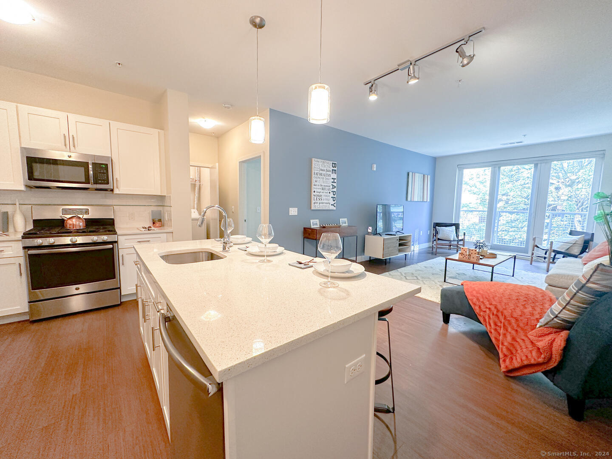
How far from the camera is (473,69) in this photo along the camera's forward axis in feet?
8.30

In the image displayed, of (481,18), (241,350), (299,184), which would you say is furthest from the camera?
(299,184)

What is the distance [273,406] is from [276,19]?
8.11 ft

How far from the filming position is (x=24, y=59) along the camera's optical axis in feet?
8.10

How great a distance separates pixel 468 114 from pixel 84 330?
5.67 metres

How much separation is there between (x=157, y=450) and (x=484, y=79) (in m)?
4.23

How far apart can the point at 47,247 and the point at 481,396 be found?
3.97 m

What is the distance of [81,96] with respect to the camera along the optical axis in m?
3.01

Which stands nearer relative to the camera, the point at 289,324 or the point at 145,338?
the point at 289,324

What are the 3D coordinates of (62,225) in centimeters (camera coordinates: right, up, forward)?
(-293, 5, 288)

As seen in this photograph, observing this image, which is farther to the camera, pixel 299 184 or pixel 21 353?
pixel 299 184

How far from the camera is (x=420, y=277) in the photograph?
408 centimetres

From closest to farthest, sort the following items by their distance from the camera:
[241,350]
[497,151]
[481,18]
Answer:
[241,350] < [481,18] < [497,151]

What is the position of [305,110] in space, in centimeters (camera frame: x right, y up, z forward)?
(-1, 182, 367)

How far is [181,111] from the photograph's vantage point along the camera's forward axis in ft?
10.4

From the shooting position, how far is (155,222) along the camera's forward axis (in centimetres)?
349

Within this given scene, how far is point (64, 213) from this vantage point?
9.50 ft

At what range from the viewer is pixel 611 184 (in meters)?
4.57

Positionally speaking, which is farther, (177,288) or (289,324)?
(177,288)

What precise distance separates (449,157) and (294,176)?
17.7ft

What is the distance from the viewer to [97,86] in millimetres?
3029

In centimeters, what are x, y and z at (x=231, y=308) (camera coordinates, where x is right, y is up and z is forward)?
(-26, -28, 85)

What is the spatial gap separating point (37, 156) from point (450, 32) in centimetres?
415
